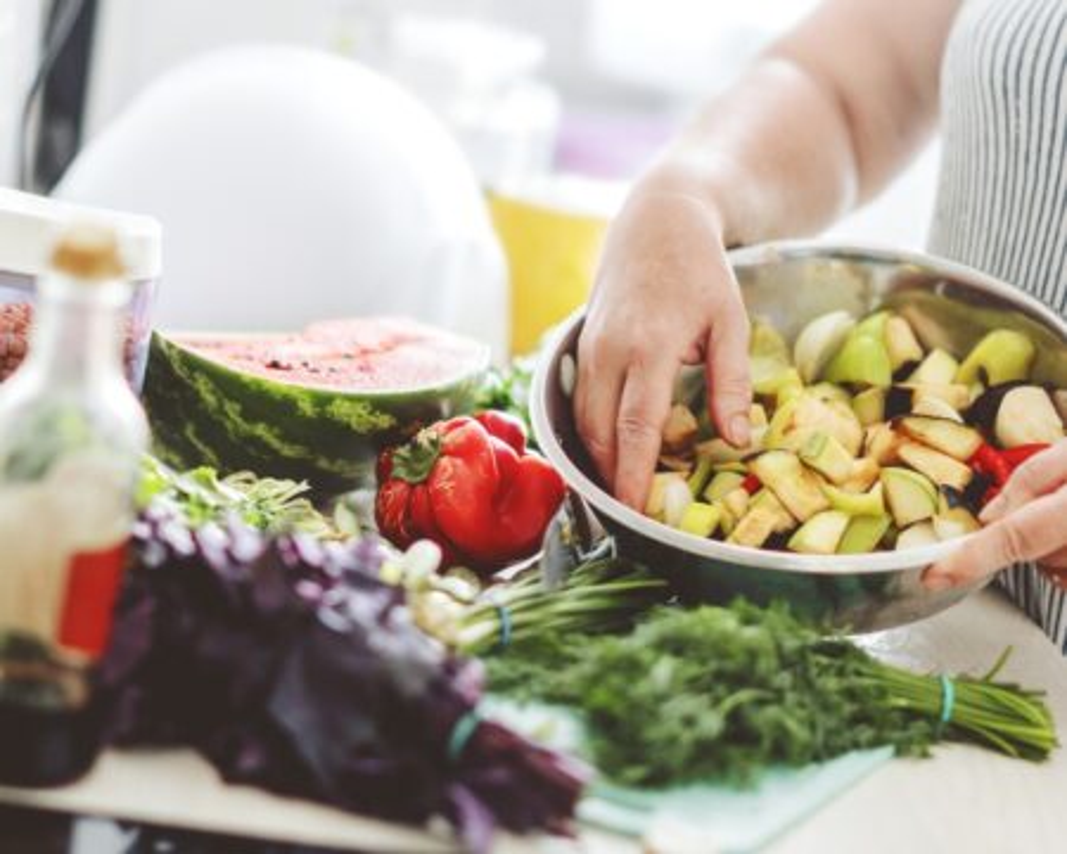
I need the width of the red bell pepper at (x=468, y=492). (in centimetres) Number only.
8.1
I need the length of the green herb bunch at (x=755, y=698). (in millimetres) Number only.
261
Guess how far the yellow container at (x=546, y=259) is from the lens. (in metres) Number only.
2.088
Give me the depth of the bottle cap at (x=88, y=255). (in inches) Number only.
41.1
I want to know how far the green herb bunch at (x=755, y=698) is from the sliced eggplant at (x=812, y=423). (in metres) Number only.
0.232
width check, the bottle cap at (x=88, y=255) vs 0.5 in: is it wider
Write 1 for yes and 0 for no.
1
